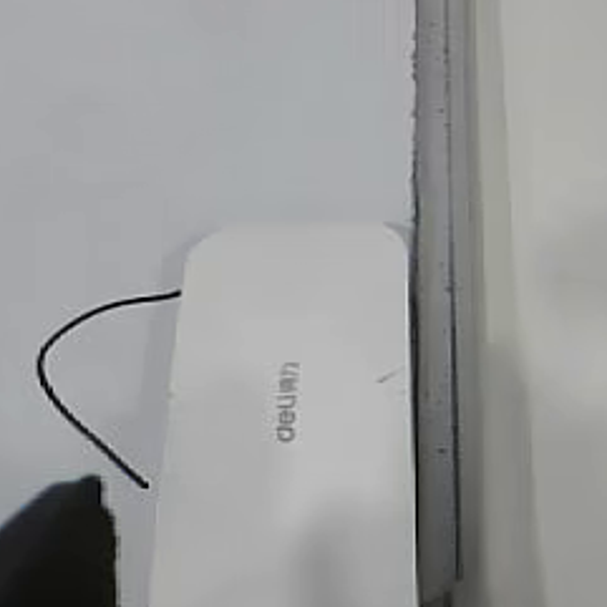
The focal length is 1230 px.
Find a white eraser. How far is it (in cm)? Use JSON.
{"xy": [293, 464], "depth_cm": 29.8}
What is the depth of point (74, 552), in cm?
10.6
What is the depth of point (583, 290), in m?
0.374
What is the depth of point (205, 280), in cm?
33.8
